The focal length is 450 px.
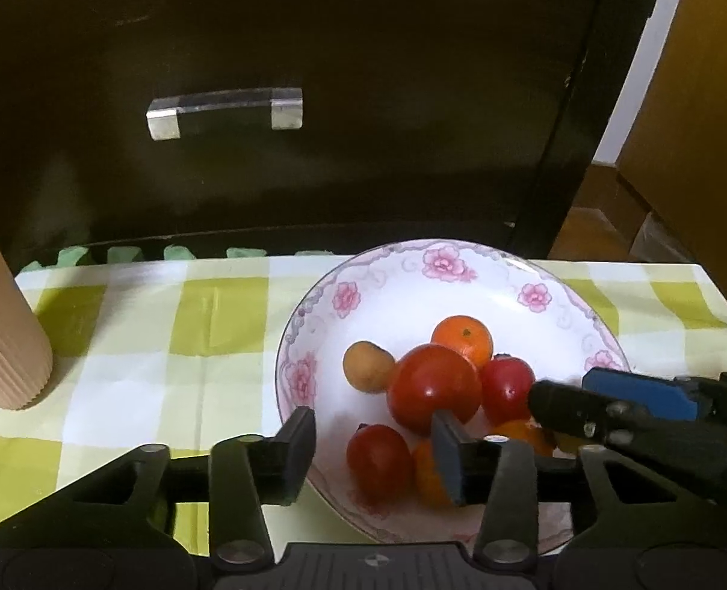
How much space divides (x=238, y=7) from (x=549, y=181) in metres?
0.258

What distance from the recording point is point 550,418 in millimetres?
158

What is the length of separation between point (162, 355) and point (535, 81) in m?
0.290

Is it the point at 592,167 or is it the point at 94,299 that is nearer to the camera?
the point at 94,299

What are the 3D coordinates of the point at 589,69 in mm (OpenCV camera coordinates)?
(154, -158, 256)

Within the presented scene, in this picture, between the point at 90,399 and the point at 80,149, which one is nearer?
the point at 90,399

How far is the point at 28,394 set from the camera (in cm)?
19.3

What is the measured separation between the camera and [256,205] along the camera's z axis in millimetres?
303

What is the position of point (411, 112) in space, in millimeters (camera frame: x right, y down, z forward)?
(30, -117, 271)

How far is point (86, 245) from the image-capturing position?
28.9cm

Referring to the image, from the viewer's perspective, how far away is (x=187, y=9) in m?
0.194

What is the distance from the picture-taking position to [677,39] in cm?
57.7

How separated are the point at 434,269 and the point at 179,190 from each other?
174mm

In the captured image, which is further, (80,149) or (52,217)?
(52,217)

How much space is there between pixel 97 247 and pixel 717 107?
0.862 meters

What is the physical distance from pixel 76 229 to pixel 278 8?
0.678 feet

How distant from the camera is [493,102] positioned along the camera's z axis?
27.4 centimetres

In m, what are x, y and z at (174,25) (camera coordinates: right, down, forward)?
(-0.103, -0.148, 0.199)

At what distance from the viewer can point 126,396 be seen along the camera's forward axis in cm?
21.4

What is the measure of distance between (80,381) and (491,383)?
221 mm

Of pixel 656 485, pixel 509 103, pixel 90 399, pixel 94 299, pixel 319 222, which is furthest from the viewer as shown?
pixel 319 222

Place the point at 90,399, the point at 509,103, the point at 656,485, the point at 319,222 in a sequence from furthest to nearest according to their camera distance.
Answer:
the point at 319,222, the point at 509,103, the point at 90,399, the point at 656,485

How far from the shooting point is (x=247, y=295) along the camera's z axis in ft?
0.870
